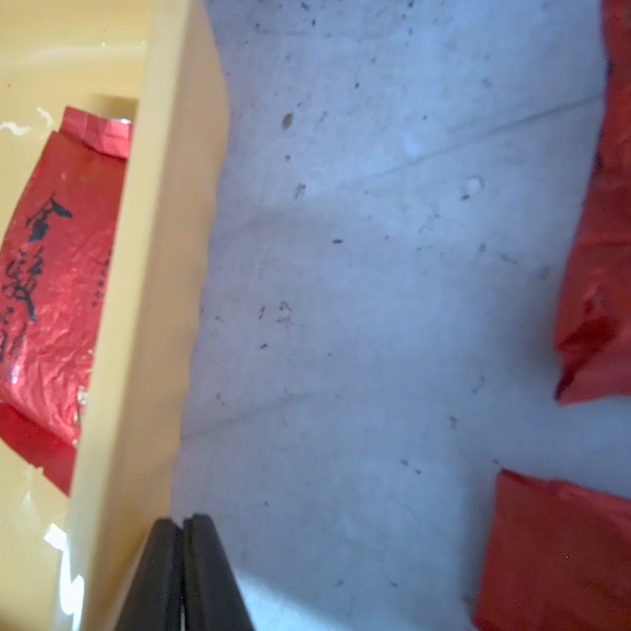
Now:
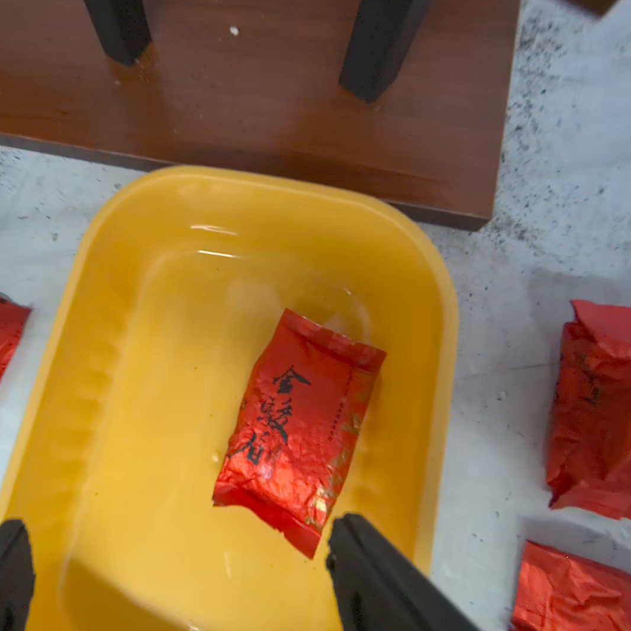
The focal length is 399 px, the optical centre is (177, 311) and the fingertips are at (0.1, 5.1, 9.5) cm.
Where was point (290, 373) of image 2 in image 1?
[49, 205]
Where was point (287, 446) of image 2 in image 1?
[36, 325]
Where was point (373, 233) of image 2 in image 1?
out of view
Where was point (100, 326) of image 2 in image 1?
out of view
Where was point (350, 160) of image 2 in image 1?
out of view
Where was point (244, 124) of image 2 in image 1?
out of view
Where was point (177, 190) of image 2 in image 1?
out of view
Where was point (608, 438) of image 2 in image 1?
out of view
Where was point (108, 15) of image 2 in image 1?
out of view
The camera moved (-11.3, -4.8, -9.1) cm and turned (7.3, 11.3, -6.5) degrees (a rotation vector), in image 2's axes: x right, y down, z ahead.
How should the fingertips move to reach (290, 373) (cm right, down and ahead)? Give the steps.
Same point in image 1: (49, 205)
Lens distortion: small
Corrected for the turn = (49, 205) rotated by (-7.3, -11.3, 6.5) degrees = (-28, 232)
Shift in x = -28 - 290 = -318 px
Pixels from centre = -28 - 177 = -205 px
Depth = (focal length * move right - pixels from centre * move ahead) / shift = (399 * (-11.3) - (-205) * (-9.1)) / (-318) = (-4508.7 - 1865.5) / (-318) = -6374.2 / (-318) = 20.0 cm
Right of the camera ≈ 5.7 cm
Down from the camera ≈ 2.9 cm
Offset = (right, down, depth) - fingertips = (5.7, 2.9, 20.0) - (0.1, 5.1, 9.5) = (5.6, -2.2, 10.5) cm
Is that point where the fingertips would close? no
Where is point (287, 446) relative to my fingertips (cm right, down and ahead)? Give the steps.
Same point in image 1: (36, 325)
Lens distortion: small
Corrected for the turn = (36, 325) rotated by (-7.3, -11.3, 6.5) degrees = (-66, 358)
Shift in x = -66 - 287 = -353 px
Pixels from centre = -66 - 177 = -243 px
Depth = (focal length * move right - pixels from centre * move ahead) / shift = (399 * (-11.3) - (-243) * (-9.1)) / (-353) = (-4508.7 - 2211.3) / (-353) = -6720 / (-353) = 19.0 cm
Right of the camera ≈ 5.3 cm
Down from the camera ≈ 6.0 cm
Offset = (right, down, depth) - fingertips = (5.3, 6.0, 19.0) - (0.1, 5.1, 9.5) = (5.2, 0.9, 9.5) cm
Is that point where the fingertips would close? no
